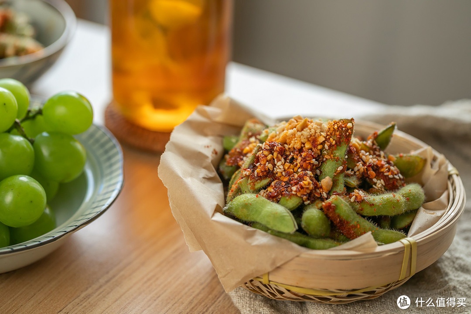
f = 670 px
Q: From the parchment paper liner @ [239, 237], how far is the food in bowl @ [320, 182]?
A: ~6.7cm.
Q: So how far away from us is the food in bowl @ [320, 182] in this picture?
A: ~41.6cm.
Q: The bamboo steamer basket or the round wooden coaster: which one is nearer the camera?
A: The bamboo steamer basket.
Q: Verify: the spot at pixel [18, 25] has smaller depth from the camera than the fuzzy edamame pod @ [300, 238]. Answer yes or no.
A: No.
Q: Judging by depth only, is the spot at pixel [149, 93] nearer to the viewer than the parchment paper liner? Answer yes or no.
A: No.
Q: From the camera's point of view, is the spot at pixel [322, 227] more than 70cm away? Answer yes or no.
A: No.
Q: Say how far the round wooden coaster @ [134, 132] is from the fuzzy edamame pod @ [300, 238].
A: ~25.7cm.
